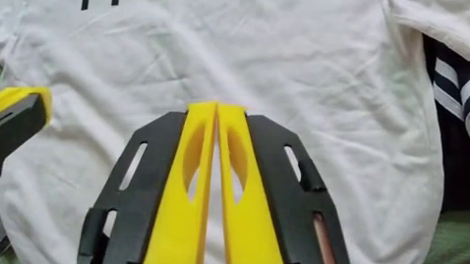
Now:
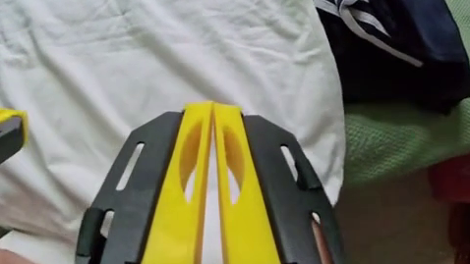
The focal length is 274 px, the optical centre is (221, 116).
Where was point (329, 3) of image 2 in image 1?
[453, 100]
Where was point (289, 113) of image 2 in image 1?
[378, 229]
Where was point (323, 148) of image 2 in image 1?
[402, 262]
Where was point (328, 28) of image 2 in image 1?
[445, 132]
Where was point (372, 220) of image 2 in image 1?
hidden
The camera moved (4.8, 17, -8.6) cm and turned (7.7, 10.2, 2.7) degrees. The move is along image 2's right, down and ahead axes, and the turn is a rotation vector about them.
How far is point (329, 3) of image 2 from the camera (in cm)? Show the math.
Same point in image 1: (453, 100)
Lens distortion: too large to triangulate
Estimated depth ≈ 36.1 cm
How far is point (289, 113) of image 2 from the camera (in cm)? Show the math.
Same point in image 1: (378, 229)
Lens distortion: too large to triangulate
Estimated depth ≈ 37.5 cm
